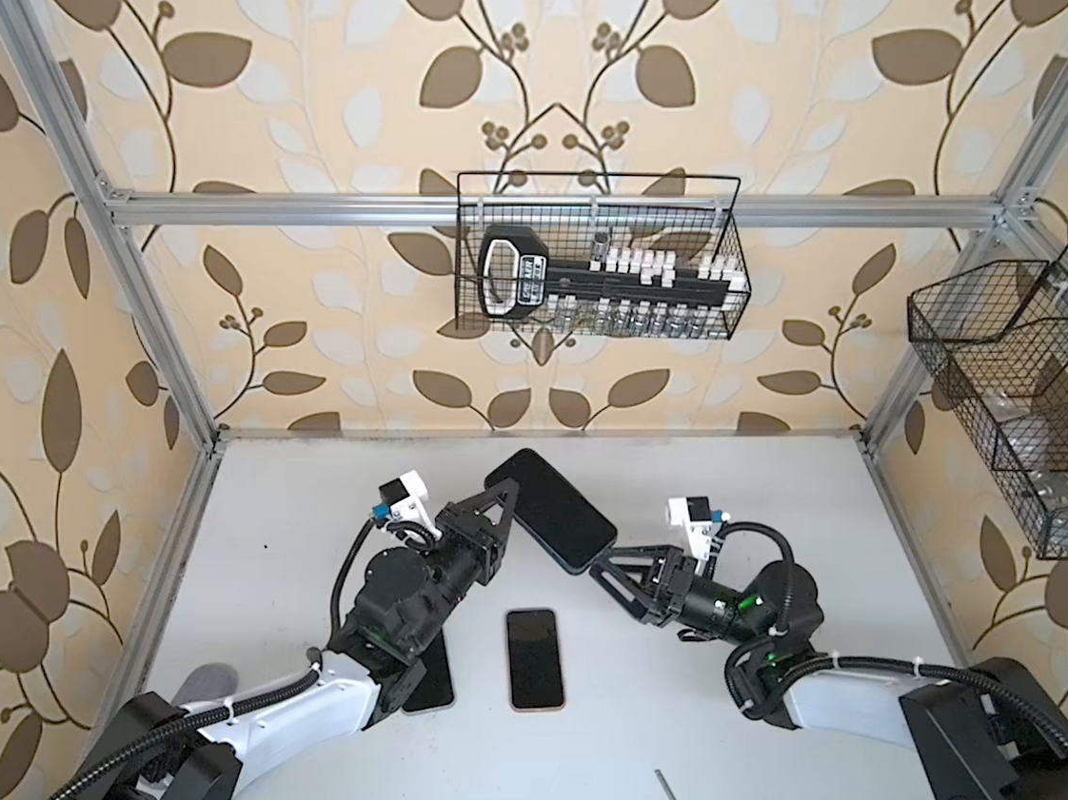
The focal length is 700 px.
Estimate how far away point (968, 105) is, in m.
0.844
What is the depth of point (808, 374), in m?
1.158
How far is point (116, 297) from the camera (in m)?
1.013
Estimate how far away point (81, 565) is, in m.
0.927
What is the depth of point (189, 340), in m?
1.119
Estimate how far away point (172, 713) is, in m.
0.475
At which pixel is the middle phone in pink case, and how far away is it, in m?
(536, 661), 0.947 m
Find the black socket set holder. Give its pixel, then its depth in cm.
(637, 285), 83.5 cm
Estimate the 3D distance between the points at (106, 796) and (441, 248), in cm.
78.7
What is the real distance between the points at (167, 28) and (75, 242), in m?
0.288
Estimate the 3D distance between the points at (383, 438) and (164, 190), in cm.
49.2
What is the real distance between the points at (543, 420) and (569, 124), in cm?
50.8
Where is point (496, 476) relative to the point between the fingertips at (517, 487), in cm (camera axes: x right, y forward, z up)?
-2.3, 0.0, 1.3
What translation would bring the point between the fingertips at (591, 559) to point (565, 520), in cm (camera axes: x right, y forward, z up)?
-3.1, -2.1, 4.4
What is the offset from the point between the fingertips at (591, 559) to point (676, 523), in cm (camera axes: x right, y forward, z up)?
9.4, -0.1, 4.0
